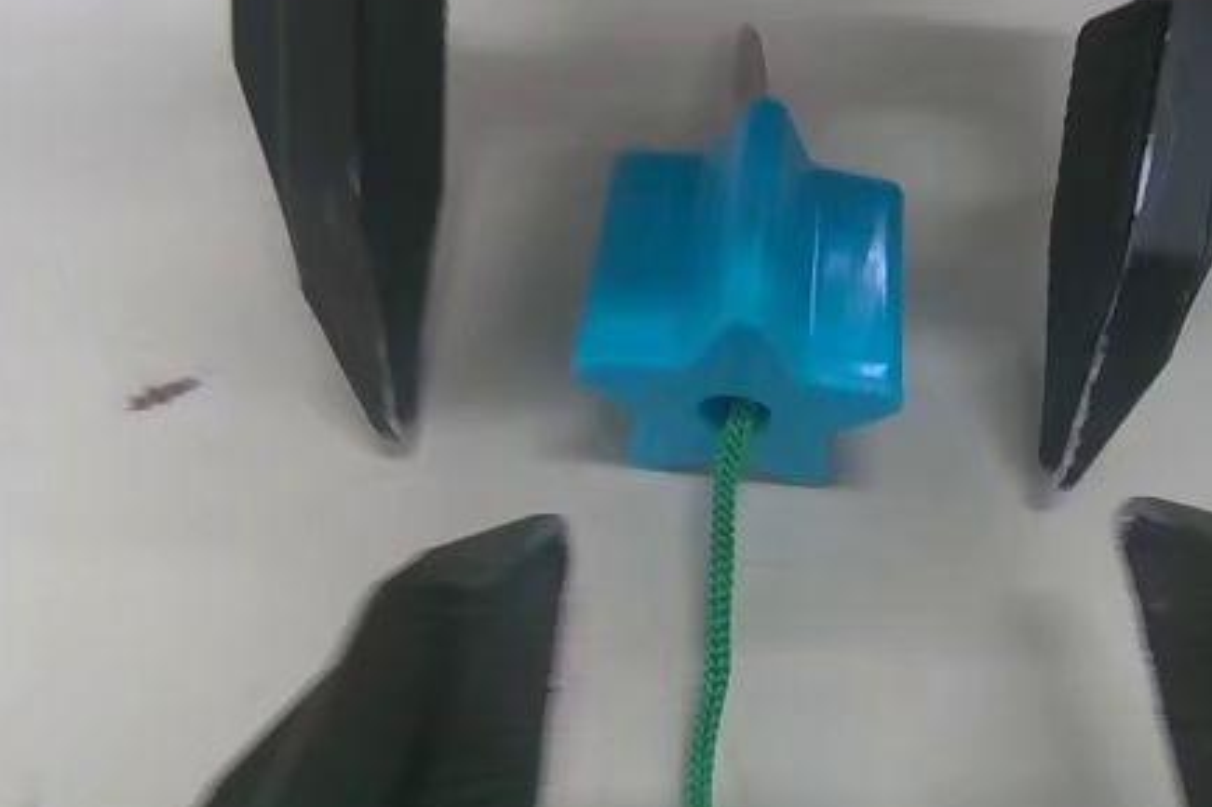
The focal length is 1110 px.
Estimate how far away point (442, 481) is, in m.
0.13
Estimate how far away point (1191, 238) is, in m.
0.11
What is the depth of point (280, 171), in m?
0.11
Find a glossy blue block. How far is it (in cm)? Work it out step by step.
Pixel: (752, 263)
Edges: (590, 290), (900, 290)
Size in pixels = 900 - 590 = 310 px
Actual size ≈ 3.4 cm
Depth = focal length × actual size / size in pixels = 1110 × 3.4 / 310 = 12.2 cm
